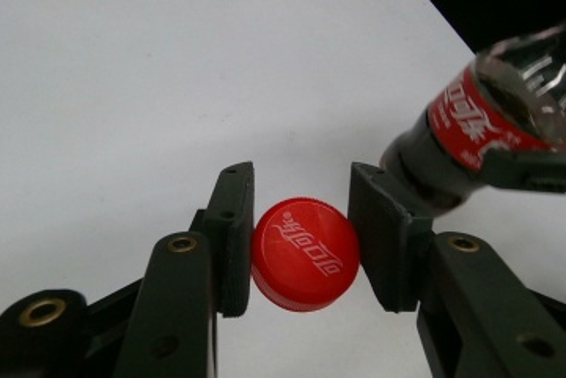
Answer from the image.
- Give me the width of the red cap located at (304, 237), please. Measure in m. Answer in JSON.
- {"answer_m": 0.028}
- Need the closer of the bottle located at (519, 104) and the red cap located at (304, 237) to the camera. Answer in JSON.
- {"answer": "red cap"}
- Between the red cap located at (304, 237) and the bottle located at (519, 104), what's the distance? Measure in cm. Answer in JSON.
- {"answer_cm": 14.1}
